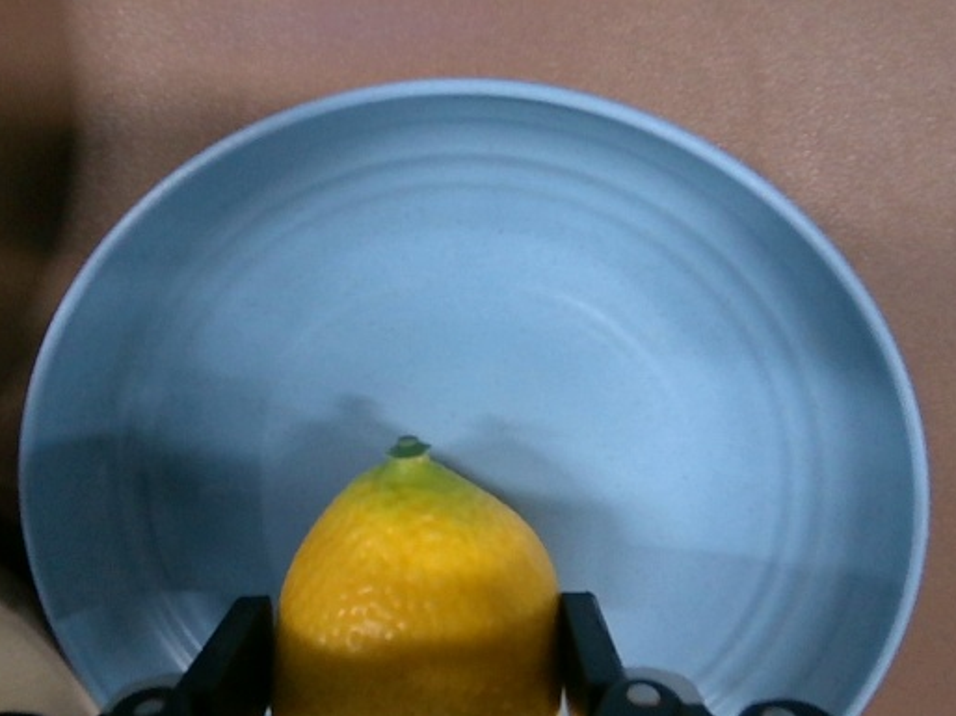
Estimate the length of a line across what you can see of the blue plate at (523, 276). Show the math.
Actual size ≈ 18.6 cm
Edges: (32, 384), (916, 408)
Size in the image = √((916 − 32)² + (408 − 384)²) = 884 px
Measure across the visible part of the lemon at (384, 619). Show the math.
Actual size ≈ 5.5 cm
Edges: (278, 619), (555, 619)
Size in the image = 555 − 278 = 277 px
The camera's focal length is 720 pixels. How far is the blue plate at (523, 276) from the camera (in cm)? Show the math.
Depth = focal length × actual size ÷ size in the image = 720 × 18.6 ÷ 884 = 15.1 cm
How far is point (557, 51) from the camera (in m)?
0.15
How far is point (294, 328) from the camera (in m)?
0.17
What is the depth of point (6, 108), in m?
0.16
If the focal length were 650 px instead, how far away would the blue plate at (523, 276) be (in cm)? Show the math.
Depth = focal length × actual size ÷ size in the image = 650 × 18.6 ÷ 884 = 13.7 cm
